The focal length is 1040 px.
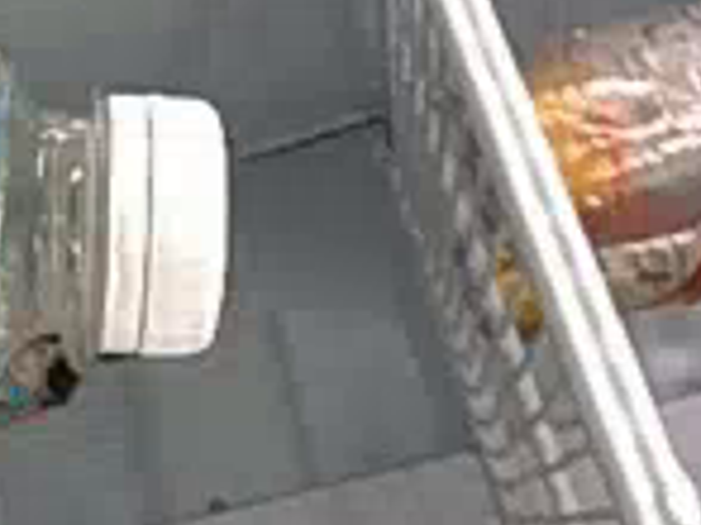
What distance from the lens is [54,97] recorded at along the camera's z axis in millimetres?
473

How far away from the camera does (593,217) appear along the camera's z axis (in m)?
0.335

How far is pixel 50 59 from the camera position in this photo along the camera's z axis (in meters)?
0.439

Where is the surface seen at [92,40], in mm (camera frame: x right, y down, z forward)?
(-112, -97, 436)

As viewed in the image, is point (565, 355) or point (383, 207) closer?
point (565, 355)

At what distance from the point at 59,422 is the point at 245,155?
0.643 feet

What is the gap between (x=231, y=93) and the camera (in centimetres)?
52.6

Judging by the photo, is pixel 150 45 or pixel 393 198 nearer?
pixel 150 45

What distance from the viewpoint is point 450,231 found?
48.1cm

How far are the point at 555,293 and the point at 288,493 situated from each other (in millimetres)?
359

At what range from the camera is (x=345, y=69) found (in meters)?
0.539

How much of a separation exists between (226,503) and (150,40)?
27.8 cm

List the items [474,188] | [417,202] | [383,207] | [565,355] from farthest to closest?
[383,207] → [417,202] → [474,188] → [565,355]

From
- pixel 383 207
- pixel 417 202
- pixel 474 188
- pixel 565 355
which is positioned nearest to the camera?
pixel 565 355

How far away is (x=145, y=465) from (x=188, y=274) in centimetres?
47.9

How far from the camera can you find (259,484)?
600 mm

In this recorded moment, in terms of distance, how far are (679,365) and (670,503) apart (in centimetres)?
37.7

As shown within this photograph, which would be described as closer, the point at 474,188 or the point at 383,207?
the point at 474,188

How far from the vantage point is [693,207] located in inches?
13.27

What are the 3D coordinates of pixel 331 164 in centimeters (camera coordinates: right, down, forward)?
(-1.4, -5.9, 63.2)

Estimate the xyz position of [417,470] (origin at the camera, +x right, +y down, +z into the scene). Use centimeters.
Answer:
(3.1, 11.0, 58.1)

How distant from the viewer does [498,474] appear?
571mm

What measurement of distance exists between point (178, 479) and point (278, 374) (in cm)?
8.4
